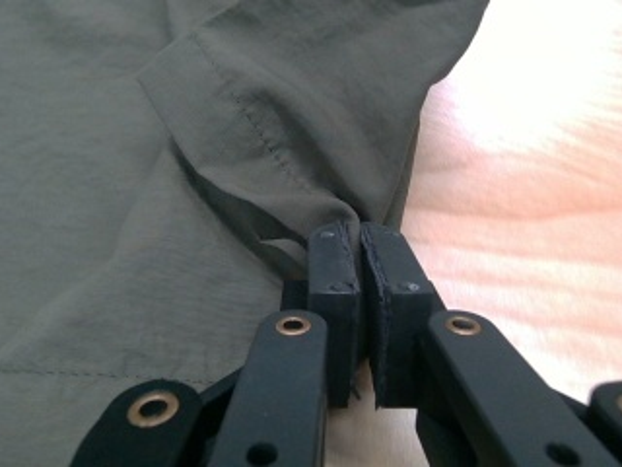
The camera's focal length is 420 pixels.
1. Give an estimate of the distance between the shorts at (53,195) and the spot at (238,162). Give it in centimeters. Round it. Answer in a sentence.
The segment joining the shorts at (53,195) and the spot at (238,162) has a length of 6 cm.
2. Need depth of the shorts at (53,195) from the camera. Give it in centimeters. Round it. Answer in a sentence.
The distance from the camera to the shorts at (53,195) is 12 cm.
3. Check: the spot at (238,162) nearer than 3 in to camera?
nope
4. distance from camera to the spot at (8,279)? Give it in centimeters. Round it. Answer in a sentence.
The spot at (8,279) has a depth from the camera of 10 cm.
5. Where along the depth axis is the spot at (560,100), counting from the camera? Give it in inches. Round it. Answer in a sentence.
Along the camera's viewing axis, the spot at (560,100) is 6 in out.
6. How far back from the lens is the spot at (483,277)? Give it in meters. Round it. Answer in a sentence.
The range from the camera to the spot at (483,277) is 0.12 m.
